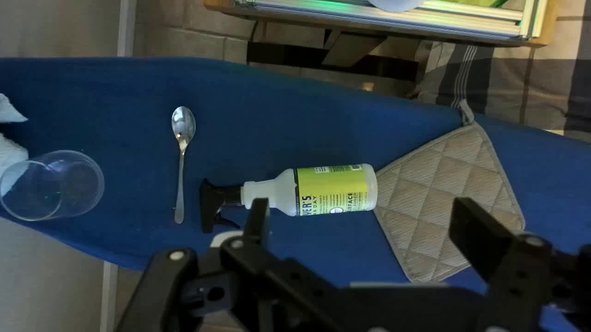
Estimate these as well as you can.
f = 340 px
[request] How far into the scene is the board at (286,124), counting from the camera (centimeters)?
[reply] Approximately 50.8 centimeters.
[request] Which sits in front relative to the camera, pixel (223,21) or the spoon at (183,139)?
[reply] the spoon at (183,139)
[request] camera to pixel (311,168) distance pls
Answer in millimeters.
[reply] About 479 millimeters.
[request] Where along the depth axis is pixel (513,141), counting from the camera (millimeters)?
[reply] The camera is 527 millimeters from pixel (513,141).
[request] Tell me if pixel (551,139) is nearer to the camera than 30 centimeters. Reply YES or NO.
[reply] NO
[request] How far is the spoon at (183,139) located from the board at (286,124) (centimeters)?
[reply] The distance is about 15.1 centimeters.
